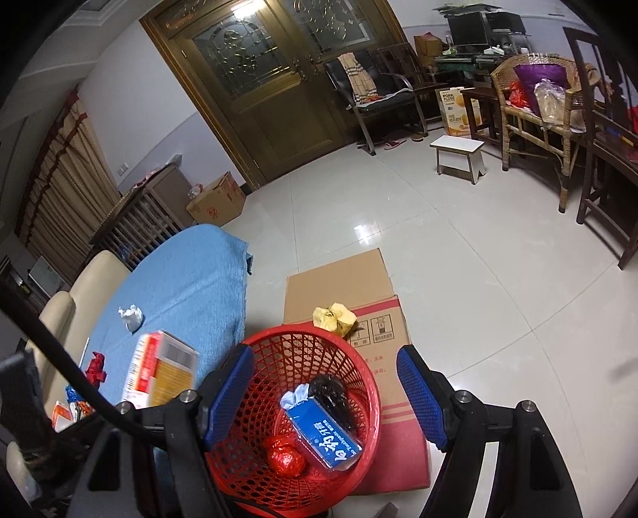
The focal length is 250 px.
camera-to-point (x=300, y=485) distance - 0.24 m.
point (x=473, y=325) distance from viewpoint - 0.72 m.
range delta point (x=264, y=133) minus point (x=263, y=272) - 0.69 m.
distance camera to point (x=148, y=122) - 1.67 m.
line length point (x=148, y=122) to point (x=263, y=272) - 2.20 m.
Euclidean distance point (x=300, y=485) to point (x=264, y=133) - 2.66 m.
